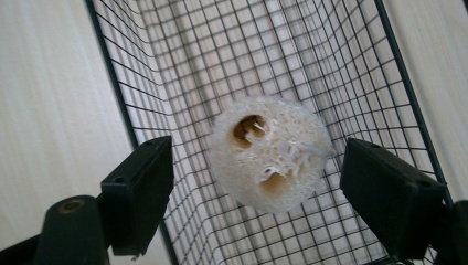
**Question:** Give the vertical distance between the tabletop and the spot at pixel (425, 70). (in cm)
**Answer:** 0.0 centimeters.

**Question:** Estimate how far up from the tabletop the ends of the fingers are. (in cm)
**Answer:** 9.0 centimeters.

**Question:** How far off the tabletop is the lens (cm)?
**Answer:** 20.3 centimeters.

